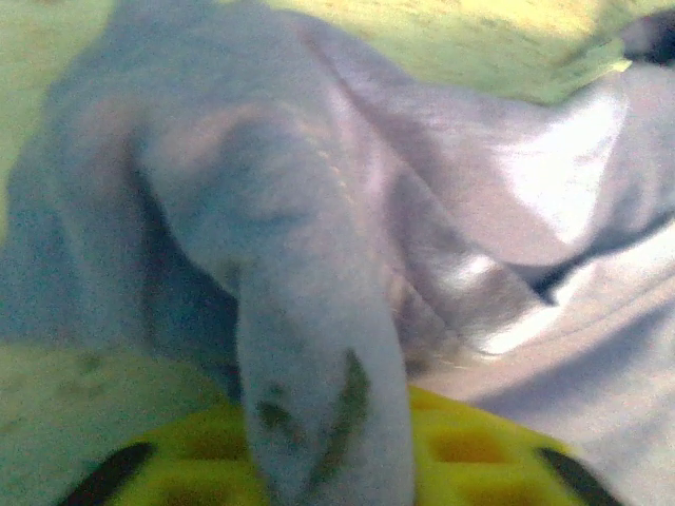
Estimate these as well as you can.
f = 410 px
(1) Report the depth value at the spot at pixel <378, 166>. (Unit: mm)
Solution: It's about 108 mm away.
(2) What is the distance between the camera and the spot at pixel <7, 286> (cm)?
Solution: About 7.1 cm.
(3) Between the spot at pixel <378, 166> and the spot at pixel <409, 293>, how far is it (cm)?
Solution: 3.4 cm or so.
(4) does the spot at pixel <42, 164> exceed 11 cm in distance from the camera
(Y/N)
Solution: N
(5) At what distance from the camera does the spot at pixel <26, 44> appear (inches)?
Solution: Around 2.8 in.
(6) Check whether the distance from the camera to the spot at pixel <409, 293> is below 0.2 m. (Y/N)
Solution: Y
